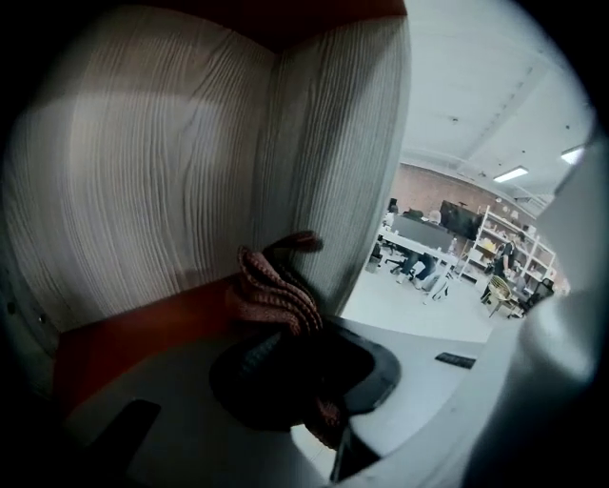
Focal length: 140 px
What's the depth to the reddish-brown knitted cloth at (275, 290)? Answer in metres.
0.092 m
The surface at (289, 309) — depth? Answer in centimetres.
9.0 cm
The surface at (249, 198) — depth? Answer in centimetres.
14.3 cm
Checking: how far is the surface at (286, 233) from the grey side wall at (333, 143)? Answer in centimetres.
7.4 cm
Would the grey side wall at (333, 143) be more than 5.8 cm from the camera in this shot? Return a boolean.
True
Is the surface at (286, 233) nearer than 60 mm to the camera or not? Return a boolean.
False
